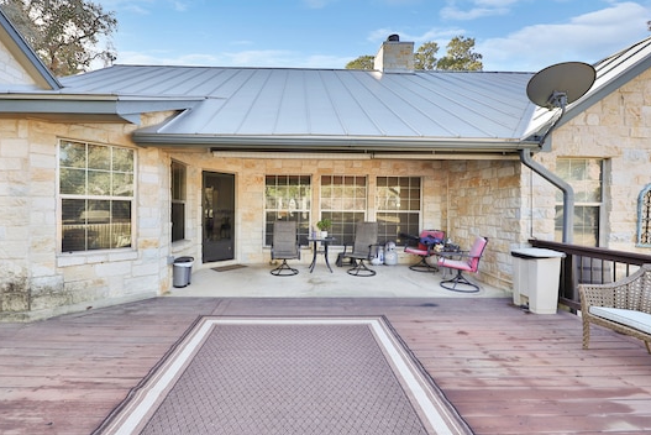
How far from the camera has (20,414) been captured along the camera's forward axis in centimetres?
197

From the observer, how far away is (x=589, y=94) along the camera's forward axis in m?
4.74

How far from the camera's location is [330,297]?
4.95m

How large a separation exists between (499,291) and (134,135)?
6.41 m

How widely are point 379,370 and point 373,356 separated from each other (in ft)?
0.85

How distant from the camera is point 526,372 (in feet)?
9.55

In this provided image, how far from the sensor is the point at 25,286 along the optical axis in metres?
3.53

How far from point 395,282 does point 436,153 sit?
249 centimetres

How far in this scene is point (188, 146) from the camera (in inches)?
174

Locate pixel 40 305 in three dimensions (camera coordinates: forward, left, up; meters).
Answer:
(3.60, 3.67, -1.13)

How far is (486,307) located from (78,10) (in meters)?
19.3

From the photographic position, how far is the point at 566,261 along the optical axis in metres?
4.76

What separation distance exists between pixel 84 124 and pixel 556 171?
7.33 meters

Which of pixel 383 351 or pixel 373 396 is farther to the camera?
pixel 383 351

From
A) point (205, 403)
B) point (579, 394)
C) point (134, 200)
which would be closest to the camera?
point (205, 403)

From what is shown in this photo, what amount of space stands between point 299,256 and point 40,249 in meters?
4.84

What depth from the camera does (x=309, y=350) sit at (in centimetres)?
312

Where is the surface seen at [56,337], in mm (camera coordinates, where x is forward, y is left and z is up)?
(3148, 3010, -1342)

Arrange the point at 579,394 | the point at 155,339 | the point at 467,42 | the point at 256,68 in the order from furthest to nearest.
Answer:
the point at 467,42, the point at 256,68, the point at 155,339, the point at 579,394

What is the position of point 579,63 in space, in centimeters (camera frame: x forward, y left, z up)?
(419, -325, 199)

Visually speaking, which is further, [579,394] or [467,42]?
[467,42]

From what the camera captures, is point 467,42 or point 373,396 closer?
point 373,396

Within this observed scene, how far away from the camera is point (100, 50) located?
1397 cm
